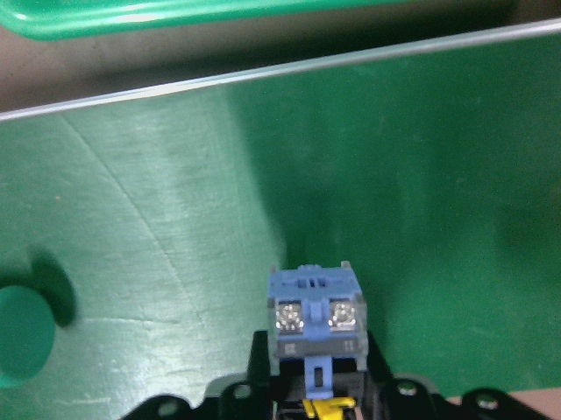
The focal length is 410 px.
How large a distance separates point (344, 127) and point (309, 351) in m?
0.075

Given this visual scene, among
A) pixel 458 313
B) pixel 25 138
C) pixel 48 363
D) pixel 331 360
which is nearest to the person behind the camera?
pixel 331 360

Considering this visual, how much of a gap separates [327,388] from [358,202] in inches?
2.65

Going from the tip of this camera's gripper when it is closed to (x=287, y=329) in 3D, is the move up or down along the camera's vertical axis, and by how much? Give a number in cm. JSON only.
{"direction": "up", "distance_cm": 2.4}

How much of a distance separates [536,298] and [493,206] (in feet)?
0.154

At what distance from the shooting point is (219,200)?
15.3 centimetres

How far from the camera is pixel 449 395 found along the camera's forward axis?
0.612 ft

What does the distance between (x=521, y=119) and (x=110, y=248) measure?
0.160m

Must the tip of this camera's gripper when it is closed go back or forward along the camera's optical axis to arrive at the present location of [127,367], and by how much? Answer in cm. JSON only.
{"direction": "forward", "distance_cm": 2.9}

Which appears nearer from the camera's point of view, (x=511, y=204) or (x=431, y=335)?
(x=511, y=204)

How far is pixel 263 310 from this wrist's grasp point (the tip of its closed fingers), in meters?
0.029

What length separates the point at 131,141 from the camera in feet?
0.468

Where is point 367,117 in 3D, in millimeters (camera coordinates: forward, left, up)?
(139, -28, 31)

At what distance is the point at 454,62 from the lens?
0.129 metres

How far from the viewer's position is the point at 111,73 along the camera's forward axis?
0.649 ft

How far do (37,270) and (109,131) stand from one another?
0.074 metres

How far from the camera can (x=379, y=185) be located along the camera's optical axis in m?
0.150

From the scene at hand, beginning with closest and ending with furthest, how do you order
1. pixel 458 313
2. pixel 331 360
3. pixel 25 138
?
pixel 331 360 < pixel 25 138 < pixel 458 313

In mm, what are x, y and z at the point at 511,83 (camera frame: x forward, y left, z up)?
(131, -73, 40)

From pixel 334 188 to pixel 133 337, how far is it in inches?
4.43

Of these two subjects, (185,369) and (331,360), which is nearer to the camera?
(331,360)

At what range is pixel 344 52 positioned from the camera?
19.0 centimetres

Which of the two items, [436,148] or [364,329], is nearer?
[364,329]

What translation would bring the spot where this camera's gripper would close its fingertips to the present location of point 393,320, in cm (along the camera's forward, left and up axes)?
(1.3, -3.5, 1.2)

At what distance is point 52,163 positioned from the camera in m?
0.148

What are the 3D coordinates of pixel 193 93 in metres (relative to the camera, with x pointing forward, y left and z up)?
(0.136, 0.031, 0.038)

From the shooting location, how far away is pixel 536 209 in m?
0.150
